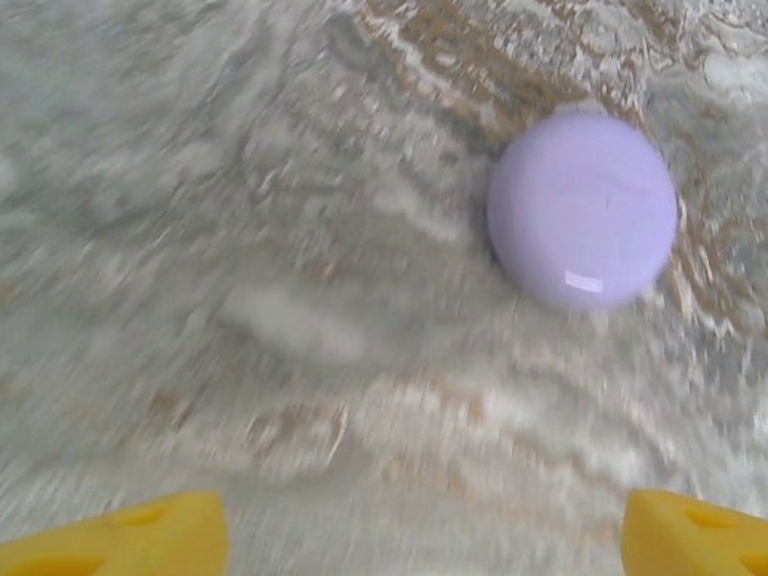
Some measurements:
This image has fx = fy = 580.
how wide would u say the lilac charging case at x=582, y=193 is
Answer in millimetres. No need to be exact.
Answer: 48 mm
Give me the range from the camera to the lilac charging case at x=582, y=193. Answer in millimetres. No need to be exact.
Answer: 138 mm
